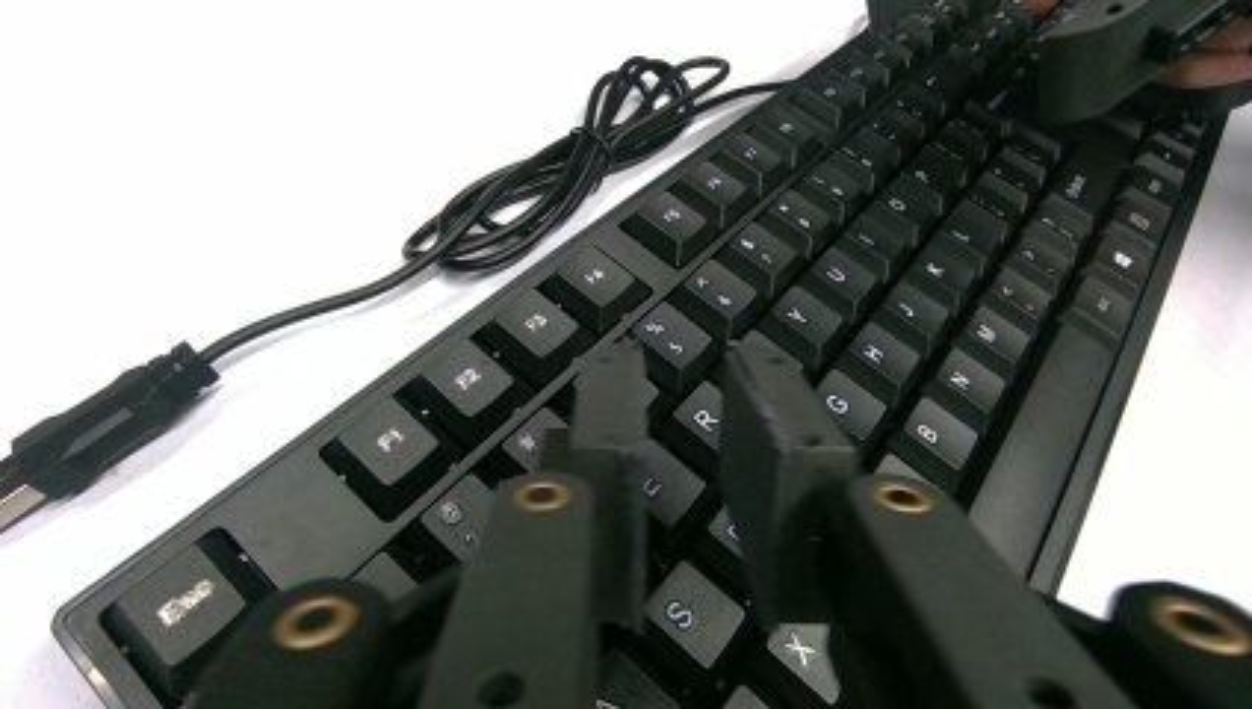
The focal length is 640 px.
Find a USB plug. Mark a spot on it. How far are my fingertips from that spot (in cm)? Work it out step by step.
Where the fingertips would meet: at (680, 397), depth ~ 11.4 cm
USB plug: at (90, 435), depth ~ 12.0 cm
Ahead = object depth - fingertip depth = 12.0 - 11.4 = 0.6 cm
Right of the fingertips ~ -11.1 cm
Down from the fingertips ~ 0.8 cm
Distance = sqrt(ahead**2 + right**2 + down**2) = sqrt(0.6**2 + (-11.1)**2 + 0.8**2) = 11.1 cm
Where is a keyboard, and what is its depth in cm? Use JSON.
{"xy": [922, 240], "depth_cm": 17.9}
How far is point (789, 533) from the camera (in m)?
0.07
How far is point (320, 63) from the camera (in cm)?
21.0
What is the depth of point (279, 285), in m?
0.16
